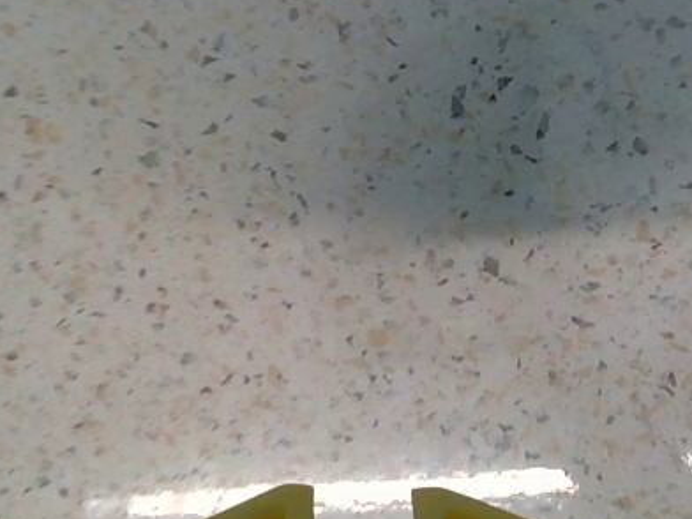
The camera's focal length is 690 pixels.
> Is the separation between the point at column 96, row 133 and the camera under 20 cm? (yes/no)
yes
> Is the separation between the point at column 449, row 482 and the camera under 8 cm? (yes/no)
no
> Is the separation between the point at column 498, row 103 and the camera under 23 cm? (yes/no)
yes
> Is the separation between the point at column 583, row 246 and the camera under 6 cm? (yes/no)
no
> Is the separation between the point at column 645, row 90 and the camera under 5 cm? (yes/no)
no
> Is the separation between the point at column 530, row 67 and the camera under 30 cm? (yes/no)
yes
